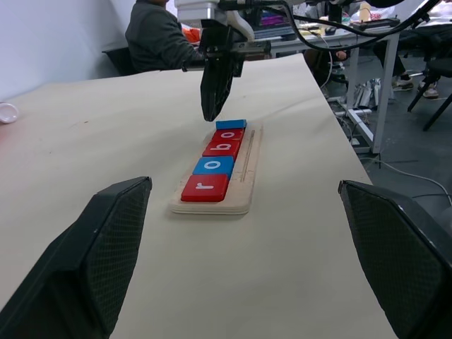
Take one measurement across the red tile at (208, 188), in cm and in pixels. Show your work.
True span ≈ 3.1 cm
Opposite edges: (184, 188), (227, 188)
Apparent span = 227 − 184 = 43 px
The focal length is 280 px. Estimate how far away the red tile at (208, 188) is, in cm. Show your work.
Distance from the camera = focal length × true span ÷ apparent span = 280 × 3.1 ÷ 43 = 20.2 cm
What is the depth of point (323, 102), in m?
0.338
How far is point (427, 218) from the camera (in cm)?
6.6
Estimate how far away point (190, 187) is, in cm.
20.2
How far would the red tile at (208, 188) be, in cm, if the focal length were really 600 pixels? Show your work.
Distance from the camera = focal length × true span ÷ apparent span = 600 × 3.1 ÷ 43 = 43.3 cm
